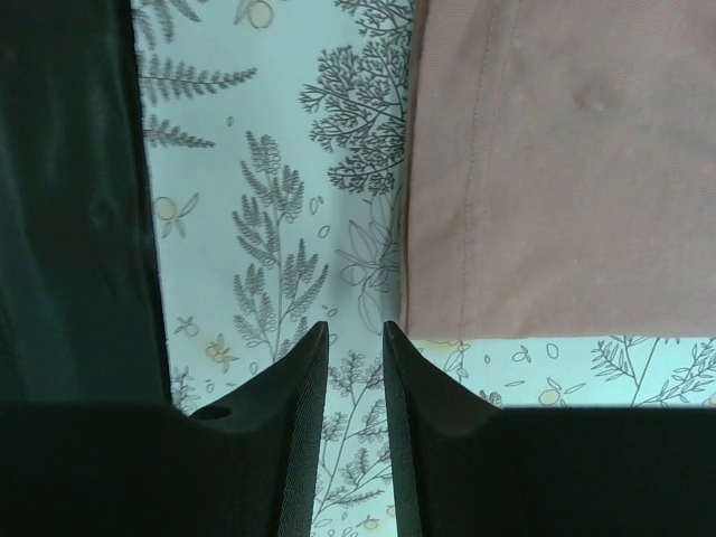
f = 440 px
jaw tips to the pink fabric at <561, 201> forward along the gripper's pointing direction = 0.039 m
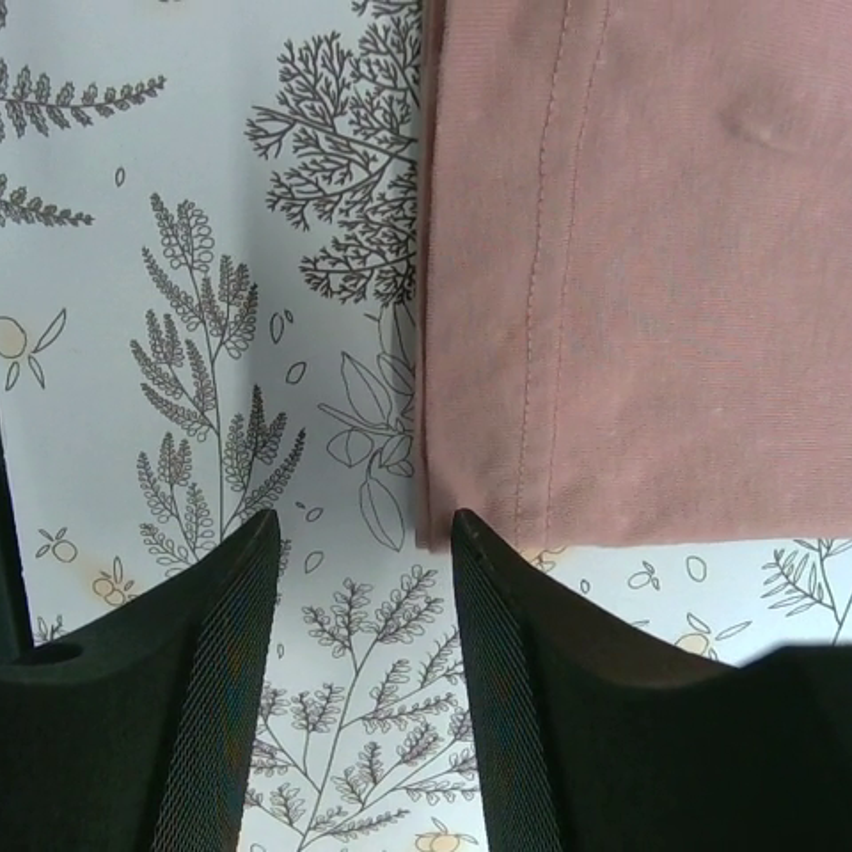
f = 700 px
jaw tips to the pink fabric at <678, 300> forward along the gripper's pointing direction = 0.029 m
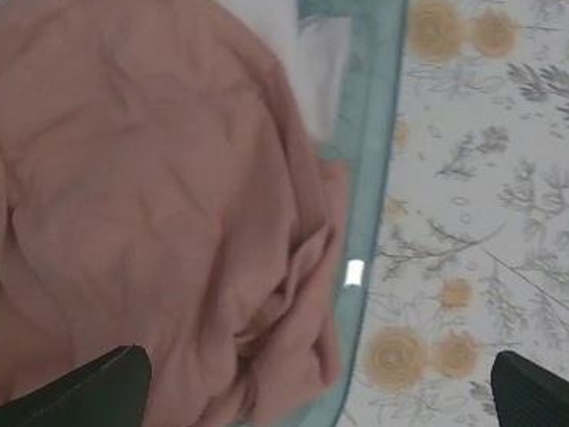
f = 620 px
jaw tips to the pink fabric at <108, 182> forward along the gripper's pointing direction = 0.136 m
